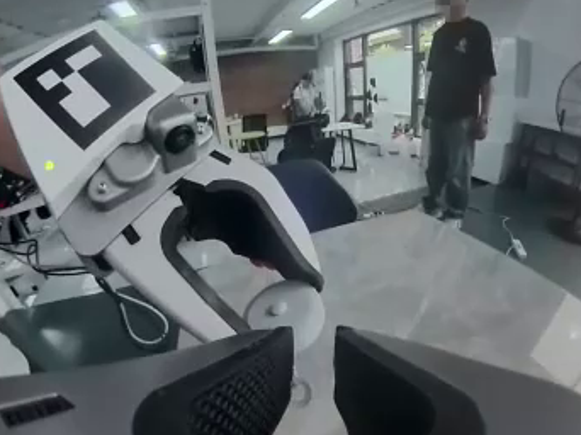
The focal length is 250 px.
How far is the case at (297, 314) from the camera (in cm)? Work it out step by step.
True size: about 4.4 cm
Edge pixels: (256, 294), (322, 327)
Size in pixels = sqrt((322 - 256)^2 + (327 - 294)^2) = 74 px
Distance from the camera = focal length * true size / size in pixels = 250 * 4.4 / 74 = 14.9 cm
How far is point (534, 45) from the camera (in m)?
2.095
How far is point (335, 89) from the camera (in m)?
5.725
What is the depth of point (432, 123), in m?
1.664
